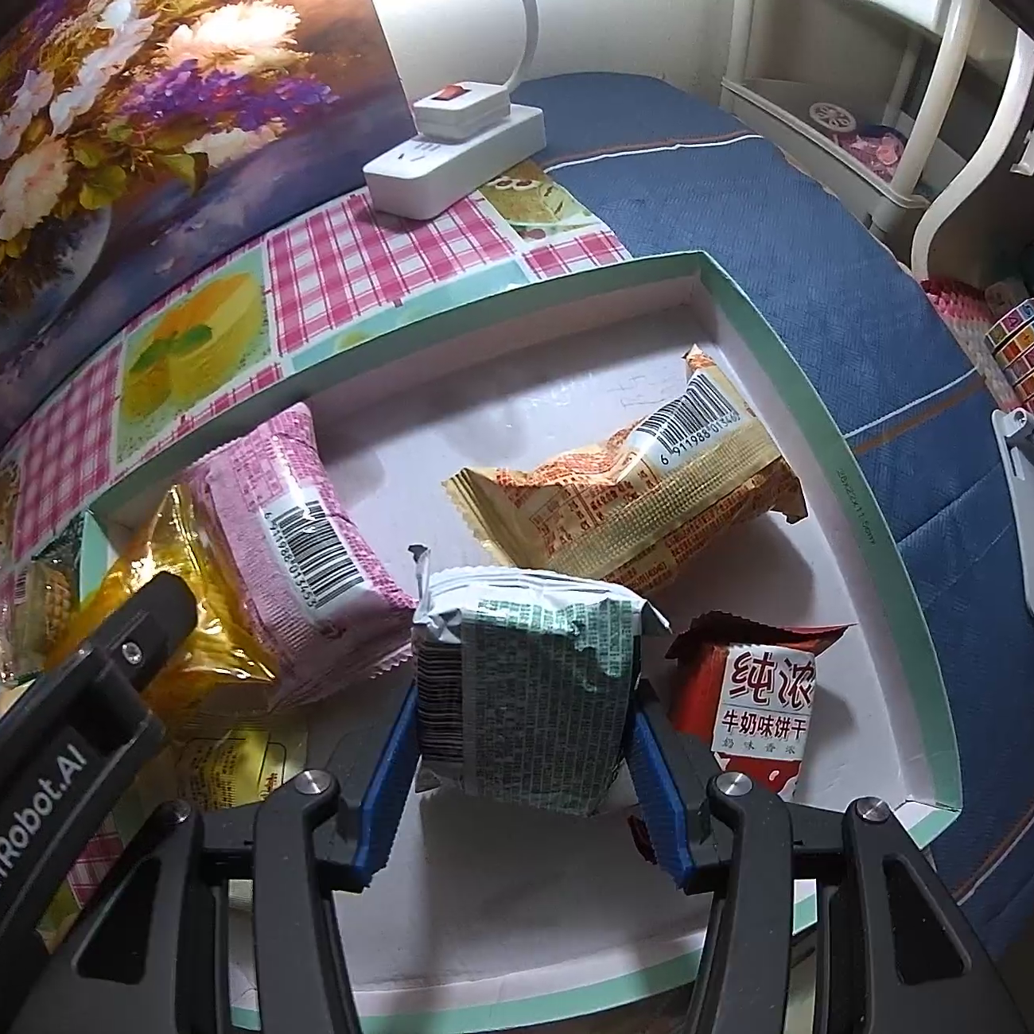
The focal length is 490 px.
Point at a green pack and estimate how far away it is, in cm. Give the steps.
Position in the image: (525, 701)
Endpoints: (417, 667), (628, 706)
Apparent size = sqrt((628 - 417)^2 + (706 - 667)^2) = 215 px
Real size ≈ 4.9 cm
Depth = focal length * real size / apparent size = 490 * 4.9 / 215 = 11.2 cm
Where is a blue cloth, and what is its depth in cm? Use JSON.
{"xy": [746, 207], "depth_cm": 20.3}
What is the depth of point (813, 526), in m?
0.155
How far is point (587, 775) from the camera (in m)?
0.110
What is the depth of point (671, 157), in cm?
22.0
